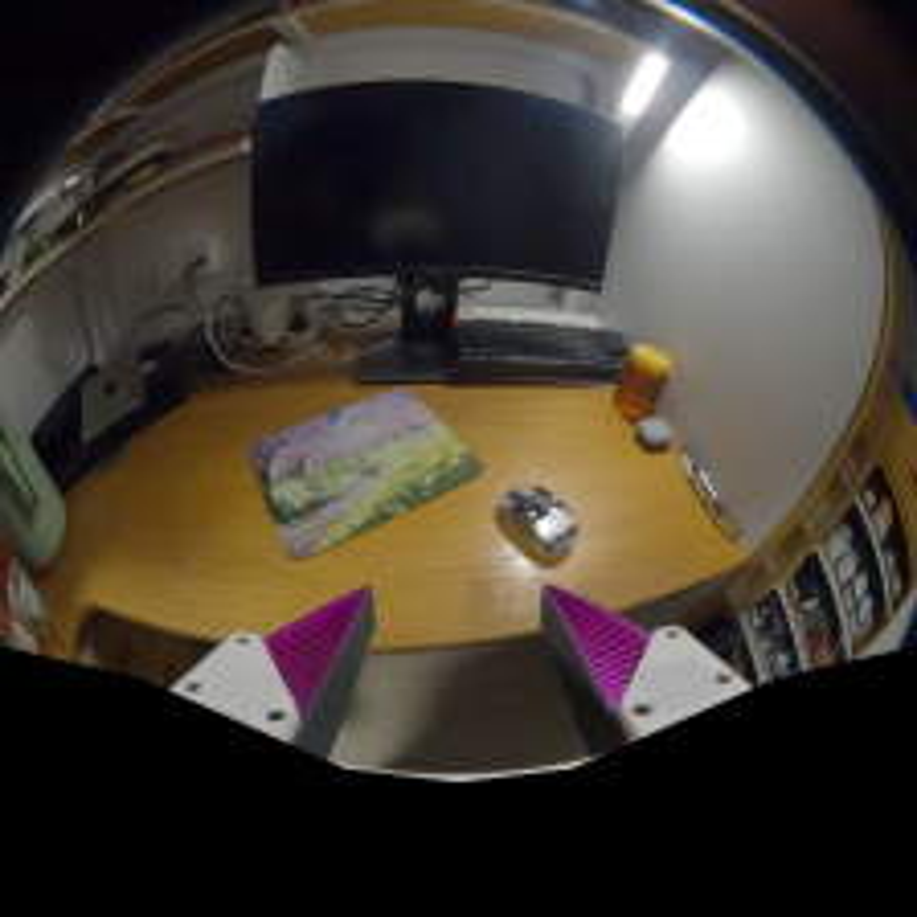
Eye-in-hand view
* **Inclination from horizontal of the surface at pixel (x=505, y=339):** 15 degrees
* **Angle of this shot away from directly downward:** 45 degrees
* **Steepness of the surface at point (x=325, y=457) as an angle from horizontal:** 1 degree
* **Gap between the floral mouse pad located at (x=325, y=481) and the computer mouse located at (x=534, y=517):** 6 cm
